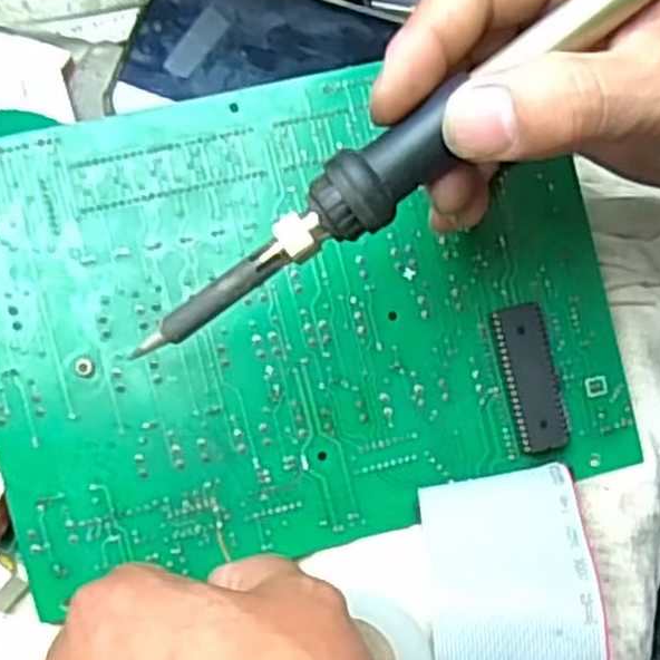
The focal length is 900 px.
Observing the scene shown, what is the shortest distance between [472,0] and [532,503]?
15.0cm

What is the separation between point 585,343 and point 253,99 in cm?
14.5

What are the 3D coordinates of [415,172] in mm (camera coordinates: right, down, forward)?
(23, -42, 244)

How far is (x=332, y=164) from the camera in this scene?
0.243 m

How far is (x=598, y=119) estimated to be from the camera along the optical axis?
0.736ft

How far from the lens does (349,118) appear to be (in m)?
0.320

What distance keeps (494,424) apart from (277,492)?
0.080 metres

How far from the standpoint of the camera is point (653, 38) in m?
0.235

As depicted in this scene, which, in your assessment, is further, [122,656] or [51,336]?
[51,336]

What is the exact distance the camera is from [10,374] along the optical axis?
0.304 m

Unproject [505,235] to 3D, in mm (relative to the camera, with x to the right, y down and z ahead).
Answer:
(63, -33, 321)

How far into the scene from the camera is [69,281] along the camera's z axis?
0.309m

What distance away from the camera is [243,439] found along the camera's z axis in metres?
0.309

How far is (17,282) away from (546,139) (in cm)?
17.9

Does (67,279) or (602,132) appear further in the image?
(67,279)

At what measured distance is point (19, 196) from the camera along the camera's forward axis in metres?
0.310

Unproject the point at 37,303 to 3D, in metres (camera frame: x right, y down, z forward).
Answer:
(-0.097, -0.008, 0.307)

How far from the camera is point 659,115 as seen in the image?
23.1 cm

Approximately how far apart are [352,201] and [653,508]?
0.169m

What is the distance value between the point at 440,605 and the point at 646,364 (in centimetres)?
13.0
